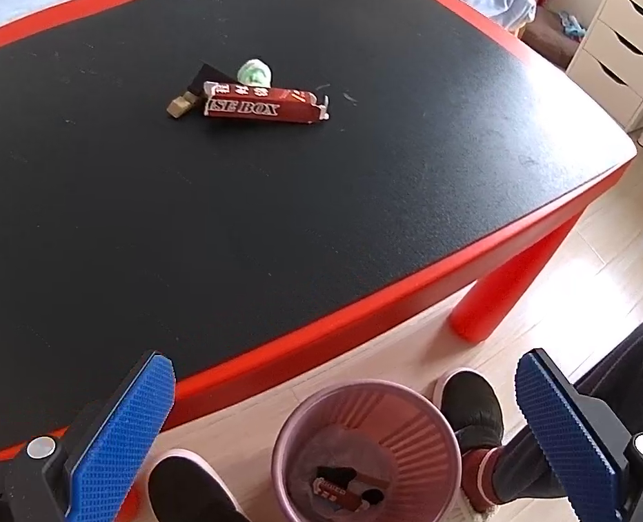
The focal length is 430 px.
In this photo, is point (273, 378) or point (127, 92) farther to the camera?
point (127, 92)

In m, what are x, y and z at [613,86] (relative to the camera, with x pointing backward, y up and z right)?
(-1.217, 0.646, 1.088)

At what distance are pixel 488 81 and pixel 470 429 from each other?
485 mm

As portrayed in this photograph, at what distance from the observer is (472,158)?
308 millimetres

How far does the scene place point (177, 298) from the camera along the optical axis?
0.714ft

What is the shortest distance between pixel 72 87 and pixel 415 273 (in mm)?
325

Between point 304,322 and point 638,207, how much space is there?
1.316m

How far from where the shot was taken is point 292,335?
215 mm

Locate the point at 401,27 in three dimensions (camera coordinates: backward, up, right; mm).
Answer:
(-421, 263, 87)

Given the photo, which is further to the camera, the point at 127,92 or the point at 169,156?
the point at 127,92

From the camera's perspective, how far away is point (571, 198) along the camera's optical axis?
11.88 inches

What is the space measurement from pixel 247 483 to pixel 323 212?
495mm

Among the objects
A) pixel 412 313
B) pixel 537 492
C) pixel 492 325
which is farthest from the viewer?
pixel 492 325

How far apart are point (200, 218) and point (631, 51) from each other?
1.614 metres

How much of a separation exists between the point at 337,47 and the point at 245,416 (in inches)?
21.11

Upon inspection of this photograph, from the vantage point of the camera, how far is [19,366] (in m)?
0.182

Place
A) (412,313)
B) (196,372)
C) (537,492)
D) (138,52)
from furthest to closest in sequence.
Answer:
(537,492), (138,52), (412,313), (196,372)

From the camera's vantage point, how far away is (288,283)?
0.757 feet

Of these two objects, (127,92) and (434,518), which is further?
(434,518)

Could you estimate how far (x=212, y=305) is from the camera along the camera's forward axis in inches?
8.60

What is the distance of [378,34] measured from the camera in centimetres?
40.2

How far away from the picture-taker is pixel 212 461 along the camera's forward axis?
58.5 cm

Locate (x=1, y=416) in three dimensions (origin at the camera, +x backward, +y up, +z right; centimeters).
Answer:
(-16.5, -8.3, -16.8)
